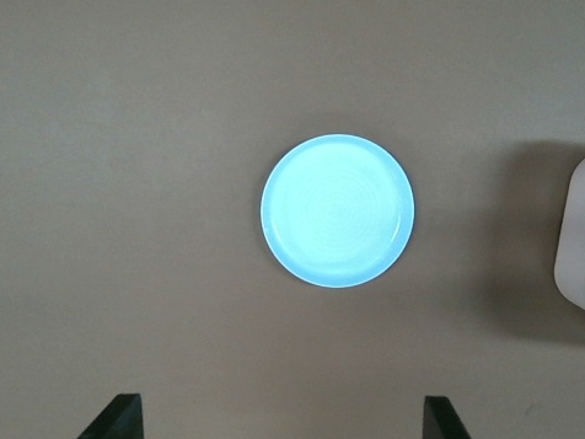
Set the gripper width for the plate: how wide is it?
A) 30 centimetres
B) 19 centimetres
B)
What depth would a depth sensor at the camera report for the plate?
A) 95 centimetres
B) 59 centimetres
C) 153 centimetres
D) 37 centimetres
B)
